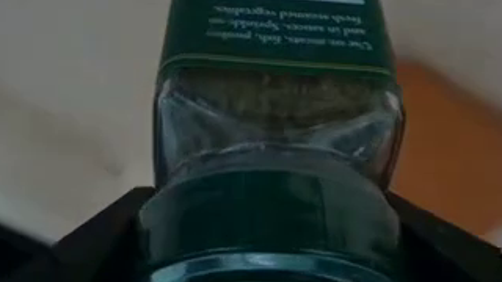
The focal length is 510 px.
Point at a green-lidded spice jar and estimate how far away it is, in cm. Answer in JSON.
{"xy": [273, 227], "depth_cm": 6.7}
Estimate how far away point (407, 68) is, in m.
0.226
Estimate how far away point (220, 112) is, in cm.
8.1
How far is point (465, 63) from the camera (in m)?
0.222
